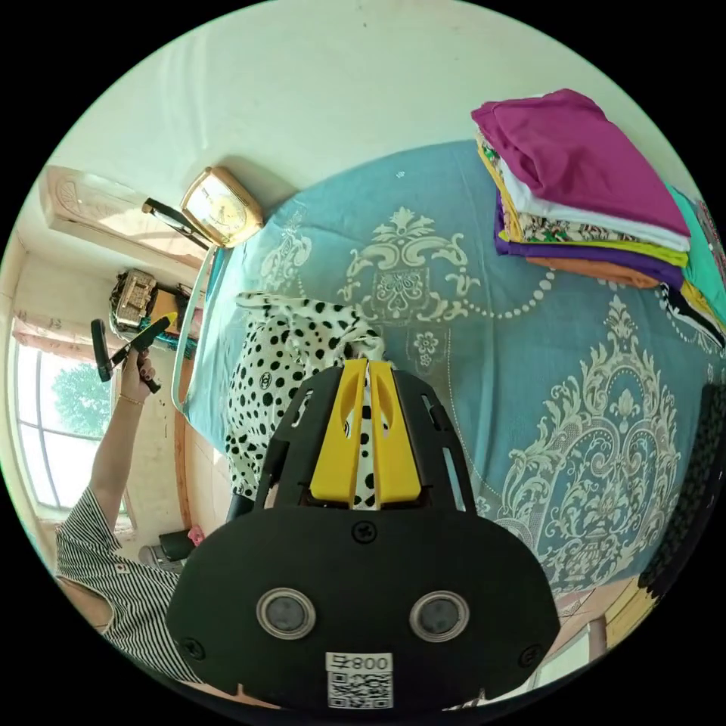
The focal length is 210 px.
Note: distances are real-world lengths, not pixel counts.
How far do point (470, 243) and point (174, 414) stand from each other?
129.67 inches

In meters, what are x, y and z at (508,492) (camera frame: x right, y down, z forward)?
(0.181, 0.153, 0.199)

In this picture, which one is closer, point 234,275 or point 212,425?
point 212,425

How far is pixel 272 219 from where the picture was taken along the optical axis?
0.599m

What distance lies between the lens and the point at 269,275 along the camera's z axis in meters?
0.535

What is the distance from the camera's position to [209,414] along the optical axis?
0.600 m

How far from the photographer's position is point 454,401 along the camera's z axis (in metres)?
0.259

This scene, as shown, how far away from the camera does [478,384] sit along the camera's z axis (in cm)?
24.7

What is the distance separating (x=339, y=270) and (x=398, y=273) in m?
0.132

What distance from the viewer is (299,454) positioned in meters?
0.069

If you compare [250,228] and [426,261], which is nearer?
[426,261]

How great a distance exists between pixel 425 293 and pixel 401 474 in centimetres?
29.5

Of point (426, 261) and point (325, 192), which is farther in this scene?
point (325, 192)

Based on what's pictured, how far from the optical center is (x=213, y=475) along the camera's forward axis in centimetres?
161.1

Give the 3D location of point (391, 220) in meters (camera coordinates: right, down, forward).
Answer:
(0.057, -0.289, 0.354)

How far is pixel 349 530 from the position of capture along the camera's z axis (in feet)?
0.147

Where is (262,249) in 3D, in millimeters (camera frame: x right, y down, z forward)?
(-333, -393, 594)

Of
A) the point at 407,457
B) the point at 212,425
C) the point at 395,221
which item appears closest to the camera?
the point at 407,457

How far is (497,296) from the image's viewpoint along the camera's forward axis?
0.818 feet

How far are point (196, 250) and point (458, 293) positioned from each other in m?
1.632

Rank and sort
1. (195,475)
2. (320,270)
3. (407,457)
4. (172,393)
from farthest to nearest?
(195,475) → (172,393) → (320,270) → (407,457)

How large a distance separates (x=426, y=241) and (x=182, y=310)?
222.8 centimetres

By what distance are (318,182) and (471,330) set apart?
0.660m
